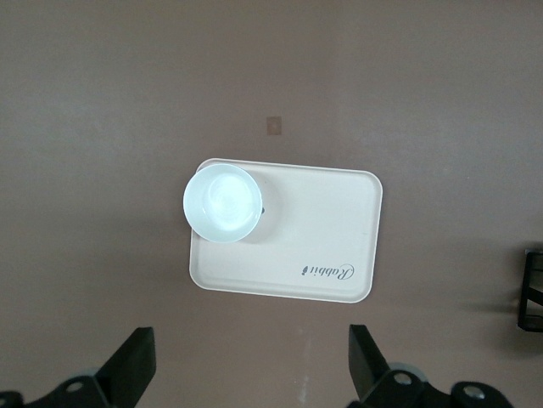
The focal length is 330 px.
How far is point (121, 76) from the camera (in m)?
0.535
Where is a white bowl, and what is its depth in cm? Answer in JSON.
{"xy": [223, 197], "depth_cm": 53.2}
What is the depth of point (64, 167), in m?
0.552
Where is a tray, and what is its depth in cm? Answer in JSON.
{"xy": [310, 248], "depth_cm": 55.0}
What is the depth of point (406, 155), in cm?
53.1
